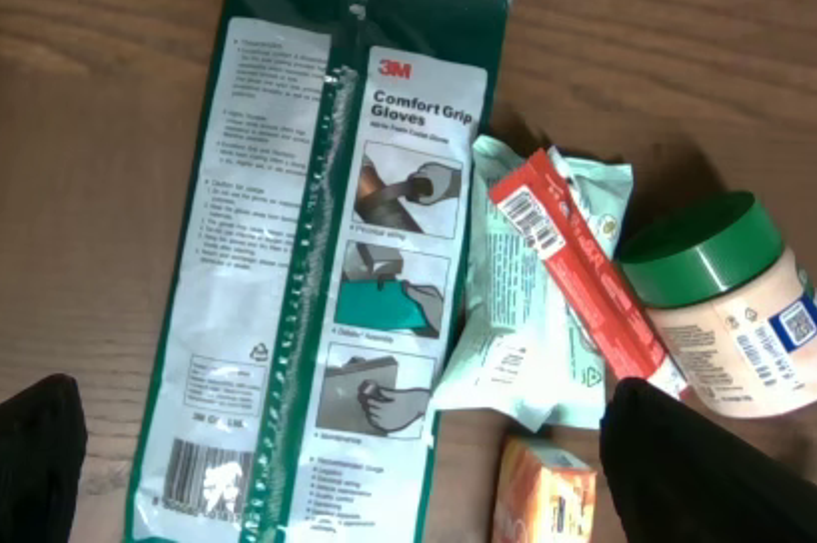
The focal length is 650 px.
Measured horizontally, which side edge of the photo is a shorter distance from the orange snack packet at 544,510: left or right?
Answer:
Right.
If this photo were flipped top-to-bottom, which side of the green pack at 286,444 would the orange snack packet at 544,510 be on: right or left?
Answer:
Right.
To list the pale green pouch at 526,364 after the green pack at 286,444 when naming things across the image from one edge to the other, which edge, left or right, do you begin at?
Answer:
Left.
